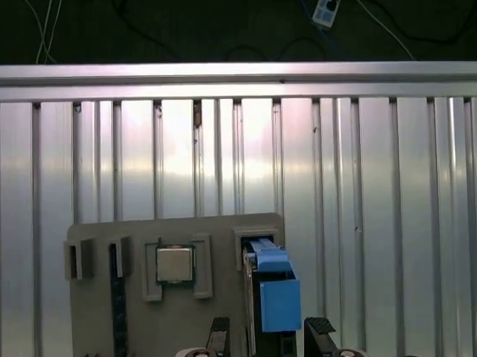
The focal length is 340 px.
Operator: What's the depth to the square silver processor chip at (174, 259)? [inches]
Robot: Close to 12.2 inches.
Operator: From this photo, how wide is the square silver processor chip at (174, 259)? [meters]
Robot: Just about 0.033 meters.
